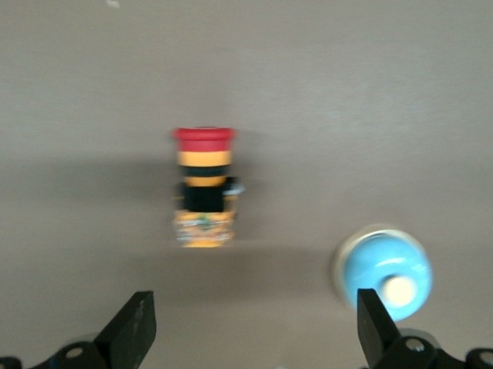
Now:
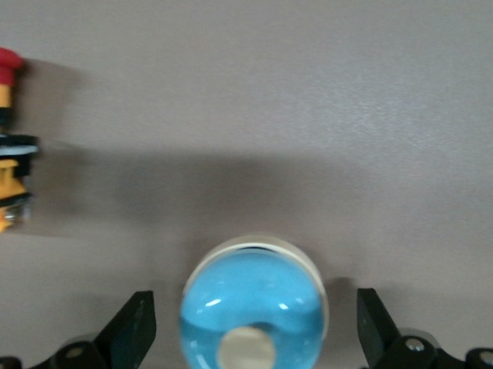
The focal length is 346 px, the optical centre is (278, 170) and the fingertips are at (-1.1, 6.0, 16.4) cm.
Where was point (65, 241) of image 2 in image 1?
[260, 241]
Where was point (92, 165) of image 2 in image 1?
[272, 192]
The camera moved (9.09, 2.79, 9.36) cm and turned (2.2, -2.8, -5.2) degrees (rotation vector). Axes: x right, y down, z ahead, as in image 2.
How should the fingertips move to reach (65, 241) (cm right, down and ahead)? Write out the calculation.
Same point in image 1: (260, 241)
Lens distortion: small
Without the rotation = (260, 241) rotated by (-2.2, 2.8, 5.2) degrees = (270, 254)
Disparity in x = 270 - 65 = 205 px
Pixels from centre = 270 - 278 = -8 px
Depth = (focal length * move right - pixels from centre * move ahead) / disparity = (346 * 9.09 - (-8) * 9.36) / 205 = (3145.14 - (-74.88)) / 205 = 3220.02 / 205 = 15.7 cm
Right of the camera = (x - centre x) * depth / focal length = (65 - 278) * 15.7 / 346 = -9.7 cm
Down from the camera = (y - centre y) * depth / focal length = (241 - 170) * 15.7 / 346 = 3.2 cm
From the fingertips = (right, down, depth) - fingertips = (-9.7, 3.2, 15.7) - (-1.1, 6.0, 16.4) = (-8.6, -2.8, -0.7) cm
Between the fingers? no
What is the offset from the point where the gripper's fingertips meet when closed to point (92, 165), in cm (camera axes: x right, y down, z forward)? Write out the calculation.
Same point in image 1: (272, 192)
Lens distortion: small
Without the rotation = (272, 192) rotated by (-2.2, 2.8, 5.2) degrees = (286, 205)
Disparity in x = 286 - 92 = 194 px
Pixels from centre = 286 - 278 = 8 px
Depth = (focal length * move right - pixels from centre * move ahead) / disparity = (346 * 9.09 - 8 * 9.36) / 194 = (3145.14 - 74.88) / 194 = 3070.26 / 194 = 15.8 cm
Right of the camera = (x - centre x) * depth / focal length = (92 - 278) * 15.8 / 346 = -8.5 cm
Down from the camera = (y - centre y) * depth / focal length = (165 - 170) * 15.8 / 346 = -0.2 cm
From the fingertips = (right, down, depth) - fingertips = (-8.5, -0.2, 15.8) - (-1.1, 6.0, 16.4) = (-7.4, -6.2, -0.6) cm
Between the fingers? no
